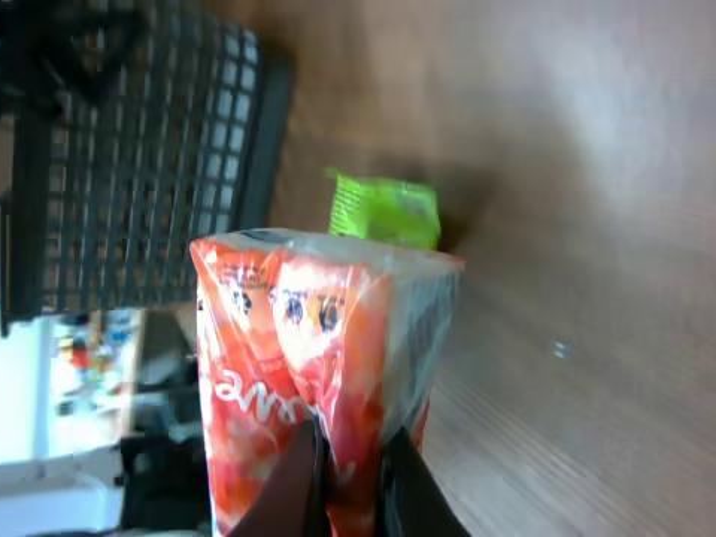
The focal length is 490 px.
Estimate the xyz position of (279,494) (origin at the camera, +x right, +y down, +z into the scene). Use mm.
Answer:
(-10, 30, 65)

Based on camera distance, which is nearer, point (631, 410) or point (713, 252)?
point (713, 252)

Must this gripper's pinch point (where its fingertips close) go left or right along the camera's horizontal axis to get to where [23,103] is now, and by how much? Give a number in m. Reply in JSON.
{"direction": "left", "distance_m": 0.223}

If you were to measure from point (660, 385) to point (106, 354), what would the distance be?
2.284 metres

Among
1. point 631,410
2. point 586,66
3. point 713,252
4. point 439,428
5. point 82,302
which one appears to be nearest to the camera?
point 713,252

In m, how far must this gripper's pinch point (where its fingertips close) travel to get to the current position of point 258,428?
0.019

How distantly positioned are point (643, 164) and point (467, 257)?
4.75 inches

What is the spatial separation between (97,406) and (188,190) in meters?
2.039

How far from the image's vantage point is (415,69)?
1.245 feet

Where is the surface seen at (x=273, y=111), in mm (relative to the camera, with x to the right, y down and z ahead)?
(-101, -189, 580)

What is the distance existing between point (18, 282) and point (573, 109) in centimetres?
52.7

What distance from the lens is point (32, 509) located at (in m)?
0.402

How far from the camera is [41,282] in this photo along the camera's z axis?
50.4 cm

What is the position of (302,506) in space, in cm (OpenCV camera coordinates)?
(-0.7, 3.1, 6.2)

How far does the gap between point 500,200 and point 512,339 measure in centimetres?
8.6

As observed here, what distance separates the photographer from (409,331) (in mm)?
87

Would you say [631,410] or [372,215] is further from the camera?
[372,215]

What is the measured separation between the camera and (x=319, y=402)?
84mm

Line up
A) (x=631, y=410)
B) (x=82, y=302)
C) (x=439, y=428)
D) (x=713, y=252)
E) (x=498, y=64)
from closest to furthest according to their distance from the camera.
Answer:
(x=713, y=252) → (x=631, y=410) → (x=498, y=64) → (x=439, y=428) → (x=82, y=302)

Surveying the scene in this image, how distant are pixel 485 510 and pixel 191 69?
49.9cm

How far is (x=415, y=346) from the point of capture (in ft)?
0.293

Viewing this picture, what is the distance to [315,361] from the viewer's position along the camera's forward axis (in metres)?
0.084

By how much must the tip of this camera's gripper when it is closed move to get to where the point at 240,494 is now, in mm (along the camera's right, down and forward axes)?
(-24, 13, 6)

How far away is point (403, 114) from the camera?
389mm

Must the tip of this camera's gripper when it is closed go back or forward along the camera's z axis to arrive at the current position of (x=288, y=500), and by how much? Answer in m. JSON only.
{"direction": "back", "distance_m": 0.032}

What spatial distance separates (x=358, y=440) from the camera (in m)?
0.080

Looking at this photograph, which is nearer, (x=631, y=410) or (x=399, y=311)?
(x=399, y=311)
